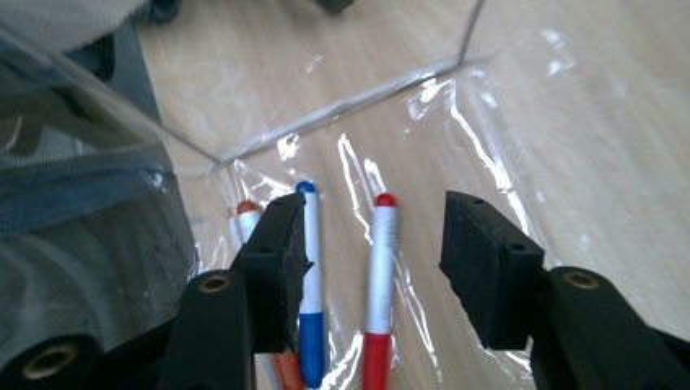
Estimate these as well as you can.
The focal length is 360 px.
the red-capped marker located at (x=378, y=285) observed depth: 225mm
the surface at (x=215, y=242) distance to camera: 261mm
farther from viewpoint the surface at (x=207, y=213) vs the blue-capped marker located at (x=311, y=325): The surface at (x=207, y=213)
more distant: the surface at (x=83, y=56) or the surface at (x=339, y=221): The surface at (x=83, y=56)
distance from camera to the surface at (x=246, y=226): 244mm
